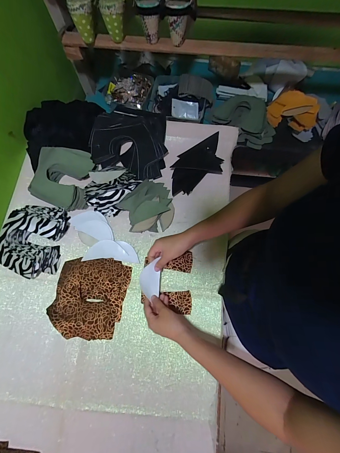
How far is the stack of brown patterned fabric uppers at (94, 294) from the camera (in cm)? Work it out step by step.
Opposite edges: (46, 308), (122, 308)
True size ≈ 18.3 cm
Apparent size = 122 - 46 = 76 px
Focal length ≈ 220 px
Distance from the camera = focal length · true size / apparent size = 220 · 18.3 / 76 = 53.0 cm
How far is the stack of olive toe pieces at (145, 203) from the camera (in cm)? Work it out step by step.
Opposite edges: (117, 206), (173, 206)
True size ≈ 15.3 cm
Apparent size = 173 - 117 = 56 px
Distance from the camera = focal length · true size / apparent size = 220 · 15.3 / 56 = 60.1 cm
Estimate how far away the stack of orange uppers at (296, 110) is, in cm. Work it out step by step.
Opposite edges: (266, 108), (319, 108)
True size ≈ 19.3 cm
Apparent size = 319 - 266 = 53 px
Distance from the camera = focal length · true size / apparent size = 220 · 19.3 / 53 = 80.1 cm
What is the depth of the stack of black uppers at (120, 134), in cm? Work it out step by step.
Opposite edges: (89, 148), (166, 148)
True size ≈ 22.9 cm
Apparent size = 166 - 89 = 77 px
Distance from the camera = focal length · true size / apparent size = 220 · 22.9 / 77 = 65.4 cm
